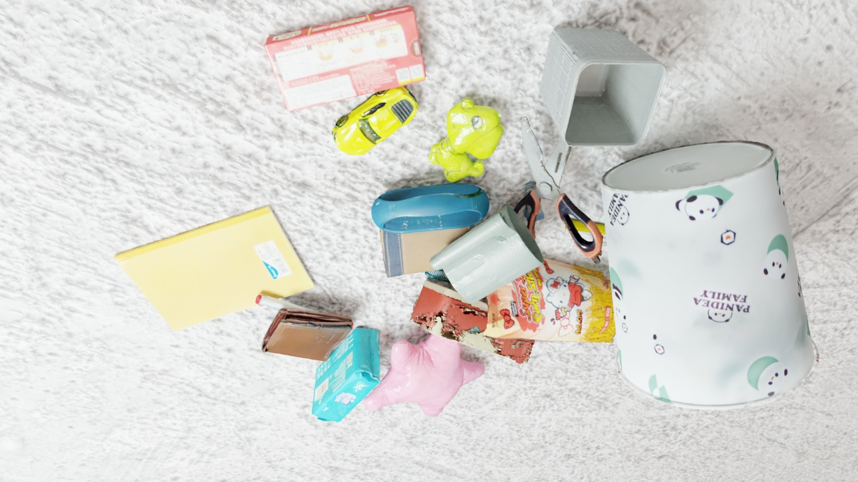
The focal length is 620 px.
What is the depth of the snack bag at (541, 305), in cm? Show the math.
Endpoints: (486, 298), (612, 305)
True span: about 17.2 cm
Span in pixels = sqrt((612 - 486)^2 + (305 - 298)^2) = 126 px
Distance = focal length * true span / span in pixels = 620 * 17.2 / 126 = 84.6 cm
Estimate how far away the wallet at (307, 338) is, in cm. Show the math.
Endpoints: (269, 326), (345, 338)
True span: about 10.6 cm
Span in pixels = sqrt((345 - 269)^2 + (338 - 326)^2) = 77 px
Distance = focal length * true span / span in pixels = 620 * 10.6 / 77 = 85.4 cm
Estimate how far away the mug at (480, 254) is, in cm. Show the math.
Endpoints: (451, 284), (529, 231)
True span: about 11.4 cm
Span in pixels = sqrt((529 - 451)^2 + (284 - 231)^2) = 94 px
Distance = focal length * true span / span in pixels = 620 * 11.4 / 94 = 75.2 cm
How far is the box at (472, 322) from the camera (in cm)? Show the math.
Endpoints: (417, 298), (532, 347)
True span: about 17.3 cm
Span in pixels = sqrt((532 - 417)^2 + (347 - 298)^2) = 125 px
Distance = focal length * true span / span in pixels = 620 * 17.3 / 125 = 85.8 cm
